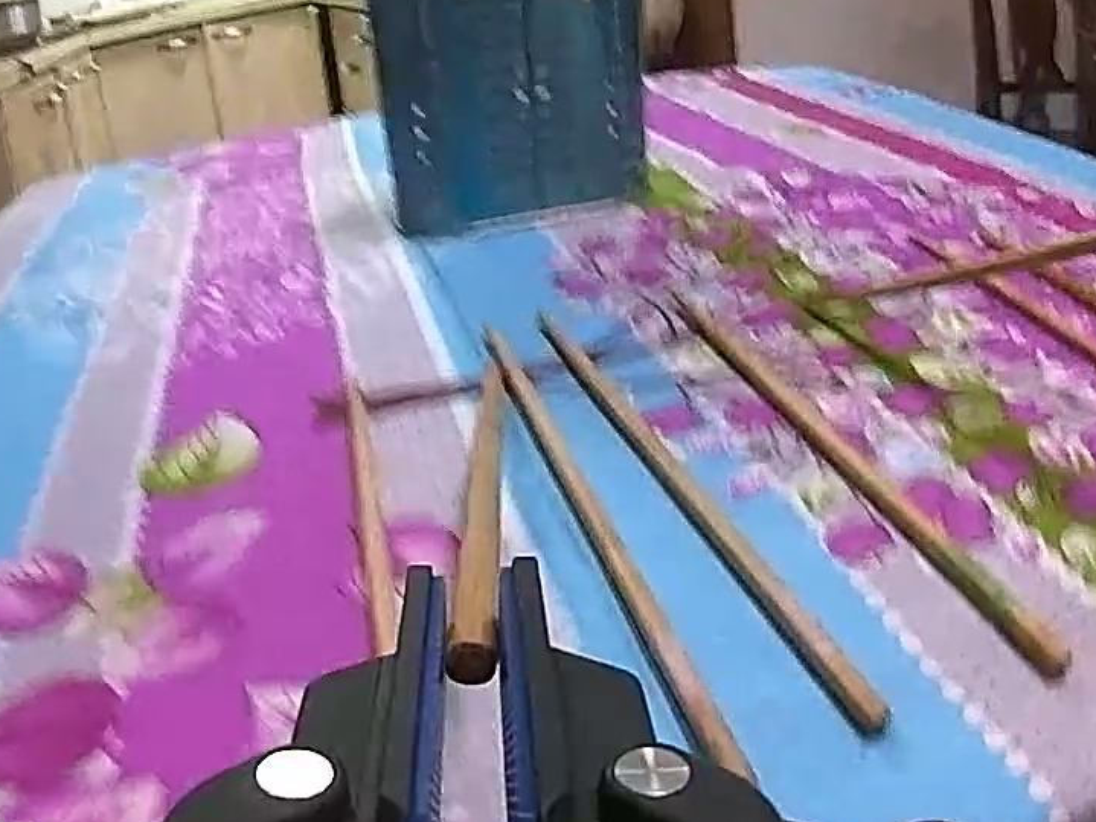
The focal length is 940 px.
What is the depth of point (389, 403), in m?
0.34
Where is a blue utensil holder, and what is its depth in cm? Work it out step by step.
Location: (506, 64)
Opposite edges: (382, 106), (639, 73)
Size in pixels = sqrt((639 - 382)**2 + (106 - 73)**2) = 259 px
Actual size ~ 14.0 cm
Depth = focal length * actual size / size in pixels = 940 * 14.0 / 259 = 50.8 cm
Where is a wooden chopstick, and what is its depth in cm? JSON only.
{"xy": [793, 622], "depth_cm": 21.0}
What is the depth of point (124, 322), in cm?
45.0
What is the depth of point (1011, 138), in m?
0.59
